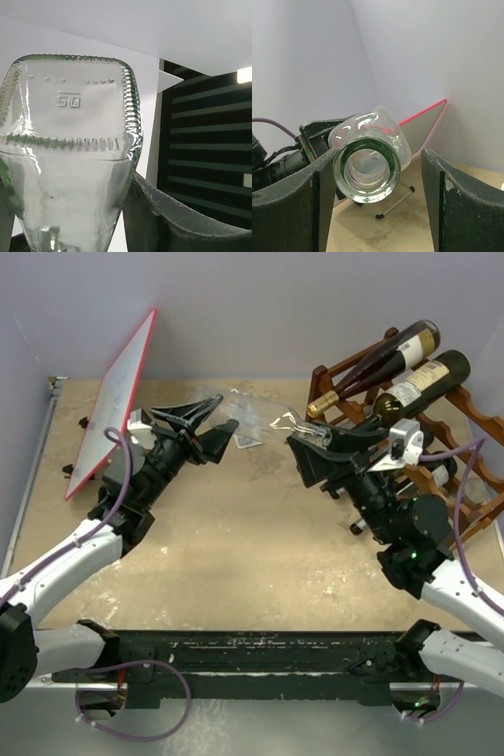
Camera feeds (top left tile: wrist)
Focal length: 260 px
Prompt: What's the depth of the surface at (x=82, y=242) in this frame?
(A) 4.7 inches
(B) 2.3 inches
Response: A

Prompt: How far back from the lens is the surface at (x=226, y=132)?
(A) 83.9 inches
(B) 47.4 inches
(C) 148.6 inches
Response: A

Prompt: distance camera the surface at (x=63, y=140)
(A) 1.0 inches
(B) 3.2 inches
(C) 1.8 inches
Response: B

